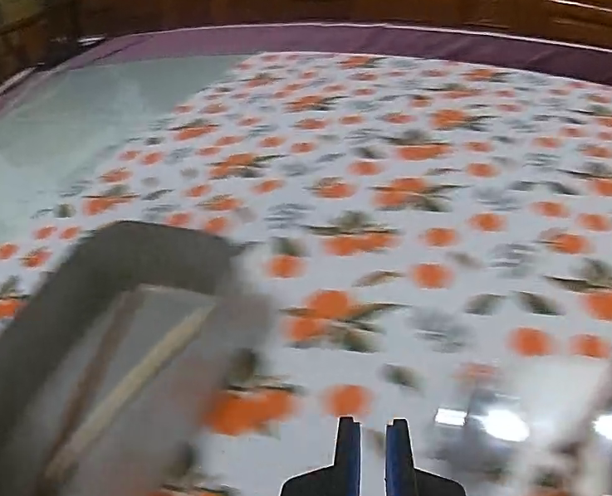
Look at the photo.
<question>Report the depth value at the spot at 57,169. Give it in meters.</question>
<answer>I'd estimate 0.557 meters.</answer>
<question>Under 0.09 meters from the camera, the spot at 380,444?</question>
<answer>Nope.</answer>
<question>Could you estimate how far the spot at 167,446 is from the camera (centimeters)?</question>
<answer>Somewhere near 22.7 centimeters.</answer>
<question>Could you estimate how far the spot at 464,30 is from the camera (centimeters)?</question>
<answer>Around 114.7 centimeters.</answer>
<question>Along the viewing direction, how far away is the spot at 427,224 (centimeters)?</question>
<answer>Approximately 35.1 centimeters.</answer>
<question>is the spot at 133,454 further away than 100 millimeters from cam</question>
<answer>Yep.</answer>
